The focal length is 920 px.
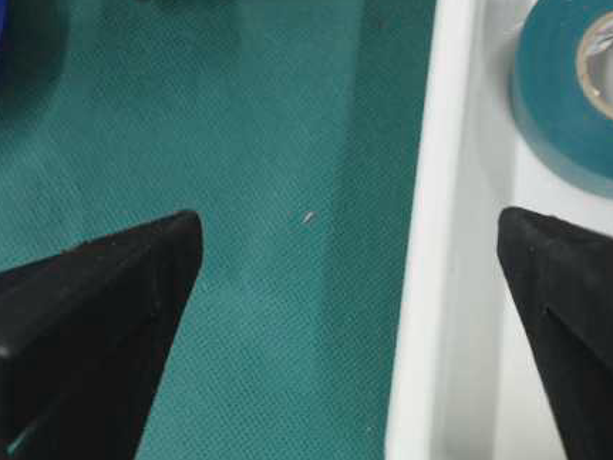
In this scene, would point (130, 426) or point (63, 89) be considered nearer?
point (130, 426)

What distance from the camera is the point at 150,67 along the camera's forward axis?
0.260 m

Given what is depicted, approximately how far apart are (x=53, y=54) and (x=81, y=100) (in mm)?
15

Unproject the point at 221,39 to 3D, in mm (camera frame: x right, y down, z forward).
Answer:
(-24, -55, 265)

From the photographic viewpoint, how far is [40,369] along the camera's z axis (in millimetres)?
98

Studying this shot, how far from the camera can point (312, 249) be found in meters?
0.258

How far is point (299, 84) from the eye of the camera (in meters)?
0.267

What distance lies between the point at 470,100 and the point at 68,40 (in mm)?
111

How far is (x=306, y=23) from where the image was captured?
0.888 ft

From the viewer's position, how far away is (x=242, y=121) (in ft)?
0.857

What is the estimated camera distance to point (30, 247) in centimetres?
24.4

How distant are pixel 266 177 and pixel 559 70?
0.289ft

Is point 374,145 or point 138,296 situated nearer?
point 138,296

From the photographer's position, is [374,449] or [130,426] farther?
[374,449]

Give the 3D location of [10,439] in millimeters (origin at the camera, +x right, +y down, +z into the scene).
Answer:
(-29, 20, 92)

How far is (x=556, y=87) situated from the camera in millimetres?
256

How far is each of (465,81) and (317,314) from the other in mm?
75

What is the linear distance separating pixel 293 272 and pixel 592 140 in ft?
0.298

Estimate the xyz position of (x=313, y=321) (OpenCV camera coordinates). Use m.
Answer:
(0.002, 0.025, 0.254)

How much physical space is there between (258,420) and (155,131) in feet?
0.273

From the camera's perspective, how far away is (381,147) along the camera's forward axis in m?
0.267
